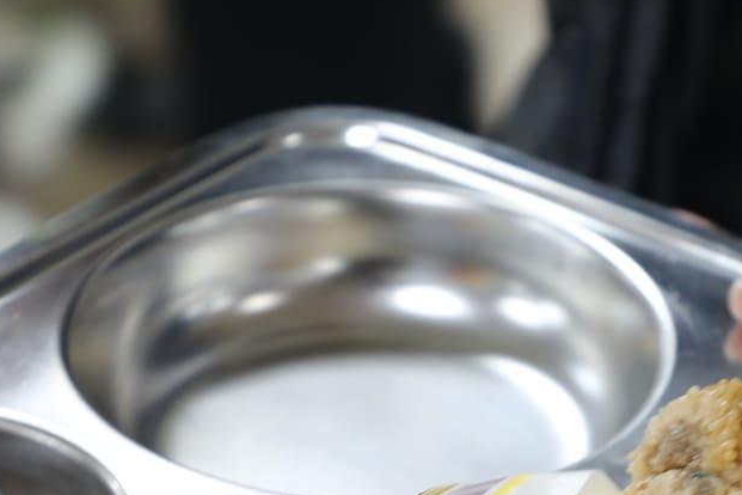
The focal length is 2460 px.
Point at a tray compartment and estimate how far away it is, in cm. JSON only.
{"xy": [367, 338], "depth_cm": 64.1}
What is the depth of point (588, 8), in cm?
68.3
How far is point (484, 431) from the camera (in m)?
0.60
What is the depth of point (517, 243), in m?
0.63
